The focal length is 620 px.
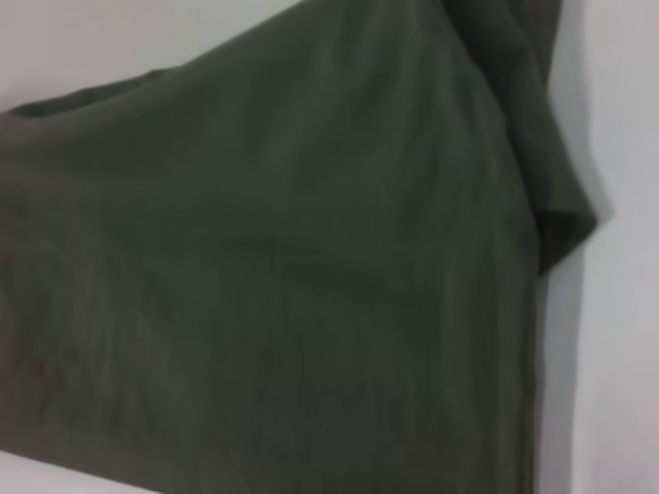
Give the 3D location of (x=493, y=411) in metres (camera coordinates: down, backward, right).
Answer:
(0.064, -0.247, 0.062)

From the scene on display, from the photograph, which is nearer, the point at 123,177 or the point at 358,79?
the point at 358,79

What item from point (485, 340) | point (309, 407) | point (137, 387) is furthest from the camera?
point (137, 387)

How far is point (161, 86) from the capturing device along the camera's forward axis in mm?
403

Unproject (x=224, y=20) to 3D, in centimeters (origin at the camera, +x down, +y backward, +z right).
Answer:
(-14.4, -39.3, -6.9)

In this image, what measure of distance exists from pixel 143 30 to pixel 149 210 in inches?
5.54

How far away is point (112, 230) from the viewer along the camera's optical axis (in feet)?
1.30

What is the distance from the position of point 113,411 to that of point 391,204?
0.20 meters

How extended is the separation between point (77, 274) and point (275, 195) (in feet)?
0.52

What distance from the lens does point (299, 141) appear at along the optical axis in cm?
33.2

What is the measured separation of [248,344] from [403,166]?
11.8 centimetres

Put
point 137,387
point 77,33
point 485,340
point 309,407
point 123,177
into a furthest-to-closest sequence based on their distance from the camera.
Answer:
point 77,33, point 123,177, point 137,387, point 309,407, point 485,340

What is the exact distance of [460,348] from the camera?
25.6 cm

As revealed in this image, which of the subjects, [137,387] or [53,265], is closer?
[137,387]

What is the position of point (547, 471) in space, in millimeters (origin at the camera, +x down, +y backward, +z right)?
(84, -239, 80)

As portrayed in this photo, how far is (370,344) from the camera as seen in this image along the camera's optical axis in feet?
0.91

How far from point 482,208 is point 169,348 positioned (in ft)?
0.61

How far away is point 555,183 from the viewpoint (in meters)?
0.25

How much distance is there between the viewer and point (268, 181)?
1.106 feet

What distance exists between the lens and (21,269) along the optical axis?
0.43 m

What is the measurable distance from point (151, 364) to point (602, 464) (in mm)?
230

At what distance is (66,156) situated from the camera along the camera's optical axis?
0.45 meters

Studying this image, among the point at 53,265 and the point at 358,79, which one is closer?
the point at 358,79
